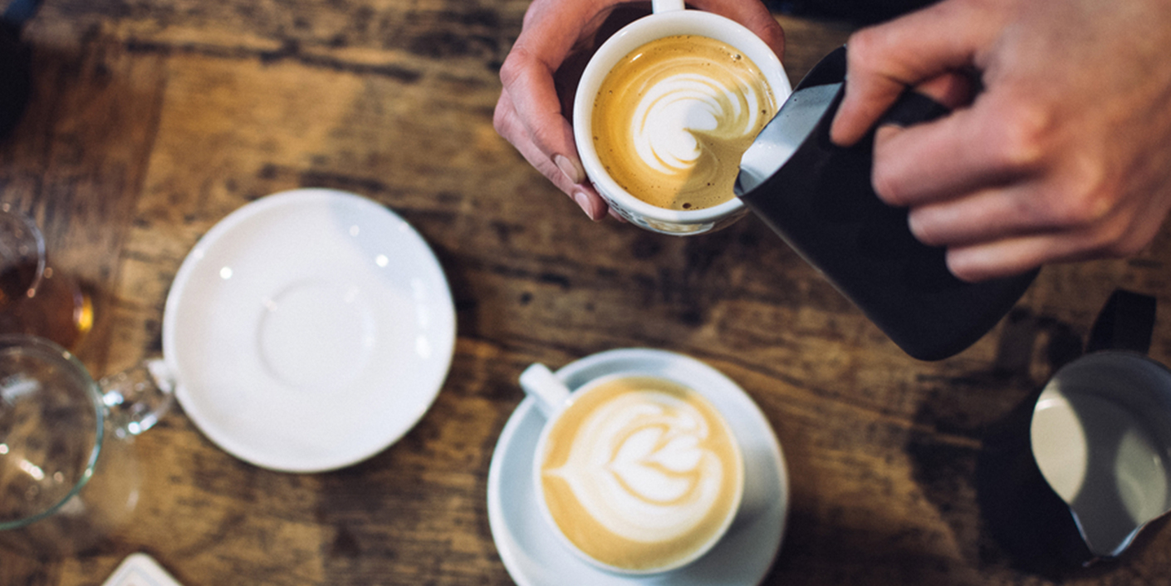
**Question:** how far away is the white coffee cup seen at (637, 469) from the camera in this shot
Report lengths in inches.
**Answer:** 14.1

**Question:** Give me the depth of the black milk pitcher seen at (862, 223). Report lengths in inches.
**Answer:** 9.9

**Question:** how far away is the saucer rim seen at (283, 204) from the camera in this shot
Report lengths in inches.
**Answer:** 16.2

